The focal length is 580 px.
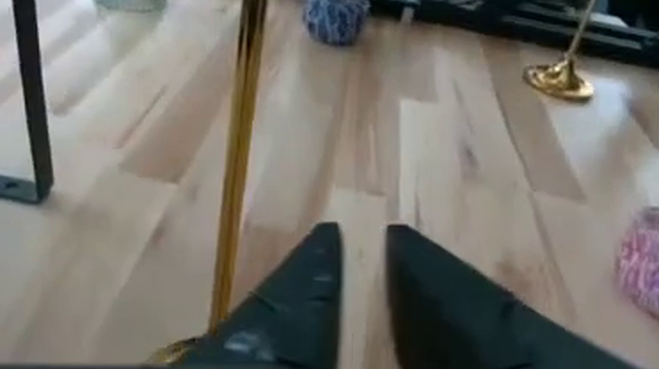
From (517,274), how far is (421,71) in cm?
25.9

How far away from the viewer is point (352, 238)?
32.8cm

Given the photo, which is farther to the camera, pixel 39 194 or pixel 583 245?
pixel 583 245

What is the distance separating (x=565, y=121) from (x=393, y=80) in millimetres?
155

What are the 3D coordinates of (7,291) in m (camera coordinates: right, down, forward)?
(-0.144, 0.048, 0.254)

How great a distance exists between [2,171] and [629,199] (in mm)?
413

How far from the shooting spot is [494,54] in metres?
0.61

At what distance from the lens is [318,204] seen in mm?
346

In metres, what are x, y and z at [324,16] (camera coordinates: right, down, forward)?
(-0.005, -0.158, 0.536)

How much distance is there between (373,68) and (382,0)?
0.514 ft

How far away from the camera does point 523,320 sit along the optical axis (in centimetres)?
7.0

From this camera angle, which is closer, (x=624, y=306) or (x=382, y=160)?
(x=624, y=306)

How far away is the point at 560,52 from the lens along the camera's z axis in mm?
648

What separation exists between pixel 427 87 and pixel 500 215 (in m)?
0.17

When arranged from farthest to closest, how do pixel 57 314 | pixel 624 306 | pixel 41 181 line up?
1. pixel 624 306
2. pixel 41 181
3. pixel 57 314

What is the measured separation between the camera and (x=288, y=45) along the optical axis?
0.53 m

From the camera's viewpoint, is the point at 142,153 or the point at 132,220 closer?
the point at 132,220

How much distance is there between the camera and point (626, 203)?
1.357 feet

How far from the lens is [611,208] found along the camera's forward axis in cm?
40.4

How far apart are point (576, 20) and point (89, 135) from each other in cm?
57.9

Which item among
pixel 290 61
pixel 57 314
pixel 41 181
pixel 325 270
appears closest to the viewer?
pixel 325 270

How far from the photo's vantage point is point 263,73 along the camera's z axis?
473 mm

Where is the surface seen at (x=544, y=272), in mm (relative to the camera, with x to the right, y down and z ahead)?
(123, 50, 335)
